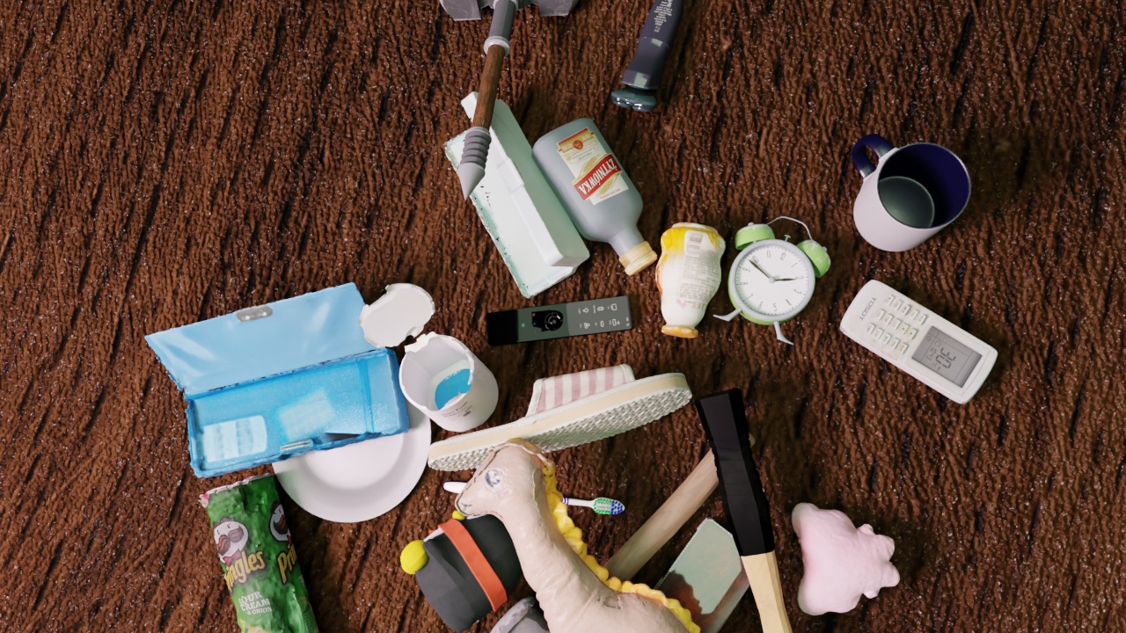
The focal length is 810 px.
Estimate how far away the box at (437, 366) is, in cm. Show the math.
Edges: (379, 298), (480, 424)
Physical size: about 15.5 cm
Size in the image = sqrt((480 - 379)^2 + (424 - 298)^2) = 161 px
Distance = focal length * physical size / size in the image = 810 * 15.5 / 161 = 78.0 cm
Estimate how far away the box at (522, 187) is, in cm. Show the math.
Edges: (495, 101), (584, 261)
Physical size: about 18.8 cm
Size in the image = sqrt((584 - 495)^2 + (261 - 101)^2) = 183 px
Distance = focal length * physical size / size in the image = 810 * 18.8 / 183 = 83.2 cm
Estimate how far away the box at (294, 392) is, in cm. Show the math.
Edges: (185, 412), (397, 360)
Physical size: about 22.4 cm
Size in the image = sqrt((397 - 185)^2 + (412 - 360)^2) = 218 px
Distance = focal length * physical size / size in the image = 810 * 22.4 / 218 = 83.2 cm
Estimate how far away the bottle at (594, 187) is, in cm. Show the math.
Edges: (557, 127), (643, 269)
Physical size: about 16.6 cm
Size in the image = sqrt((643 - 557)^2 + (269 - 127)^2) = 166 px
Distance = focal length * physical size / size in the image = 810 * 16.6 / 166 = 81.0 cm
